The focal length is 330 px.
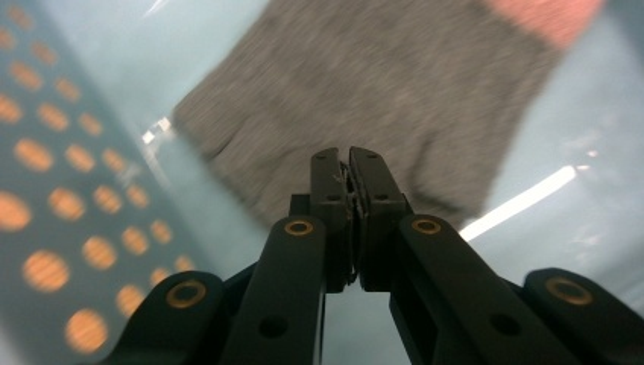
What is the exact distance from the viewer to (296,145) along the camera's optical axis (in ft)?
0.46

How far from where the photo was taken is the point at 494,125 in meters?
0.14

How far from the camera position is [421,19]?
139 mm

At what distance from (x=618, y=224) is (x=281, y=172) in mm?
145

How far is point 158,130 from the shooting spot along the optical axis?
138 mm

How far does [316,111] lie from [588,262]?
5.22 inches

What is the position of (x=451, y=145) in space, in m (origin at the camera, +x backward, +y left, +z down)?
(-0.138, -0.054, -0.016)

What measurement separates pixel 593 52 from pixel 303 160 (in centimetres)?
13.0

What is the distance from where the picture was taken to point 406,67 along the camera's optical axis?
0.458 feet

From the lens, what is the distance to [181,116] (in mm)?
138

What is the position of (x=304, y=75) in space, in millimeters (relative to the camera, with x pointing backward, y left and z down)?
(-140, 8, -46)

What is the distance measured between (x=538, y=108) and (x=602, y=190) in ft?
0.15

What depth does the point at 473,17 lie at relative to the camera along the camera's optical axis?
138 mm

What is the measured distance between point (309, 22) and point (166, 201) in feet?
0.31

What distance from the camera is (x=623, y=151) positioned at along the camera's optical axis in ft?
0.46

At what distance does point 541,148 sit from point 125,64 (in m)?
0.18

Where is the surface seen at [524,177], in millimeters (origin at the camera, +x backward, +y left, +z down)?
(-139, -86, -2)

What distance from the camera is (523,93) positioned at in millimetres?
139
